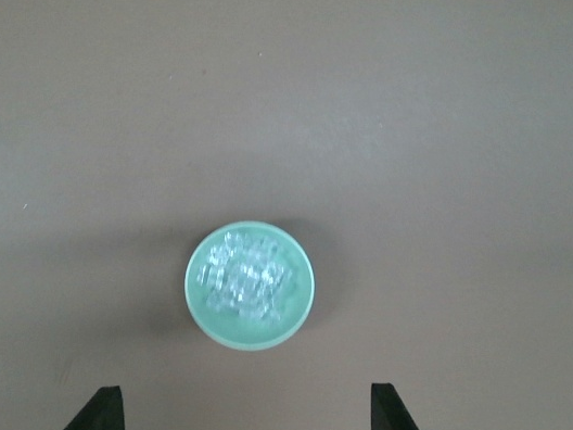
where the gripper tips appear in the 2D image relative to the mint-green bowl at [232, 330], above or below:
below
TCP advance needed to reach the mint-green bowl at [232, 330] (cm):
29.1
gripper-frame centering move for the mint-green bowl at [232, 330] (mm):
left 33, down 74
